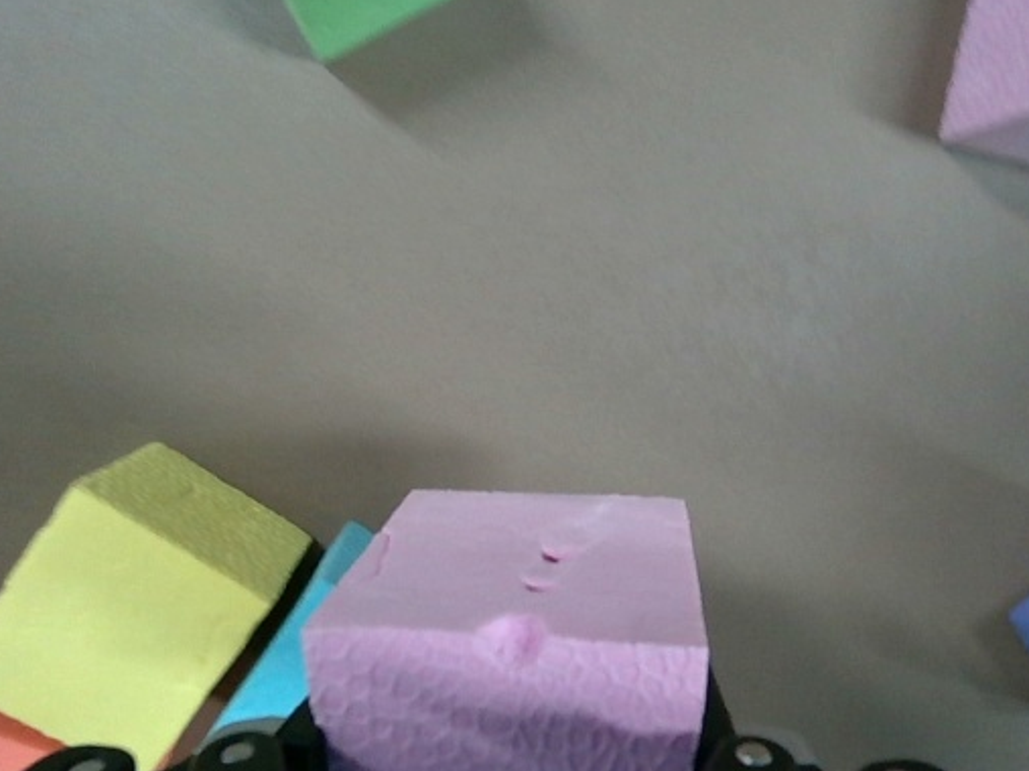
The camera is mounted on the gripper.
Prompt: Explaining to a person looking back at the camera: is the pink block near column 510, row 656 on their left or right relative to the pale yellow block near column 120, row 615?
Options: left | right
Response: left

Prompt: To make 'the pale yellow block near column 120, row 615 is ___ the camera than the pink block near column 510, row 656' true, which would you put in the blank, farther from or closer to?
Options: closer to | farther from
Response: farther from

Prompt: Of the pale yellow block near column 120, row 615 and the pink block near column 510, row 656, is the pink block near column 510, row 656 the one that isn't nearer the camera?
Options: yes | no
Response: no

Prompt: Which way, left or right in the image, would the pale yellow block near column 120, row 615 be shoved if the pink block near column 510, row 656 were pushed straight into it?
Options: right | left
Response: left

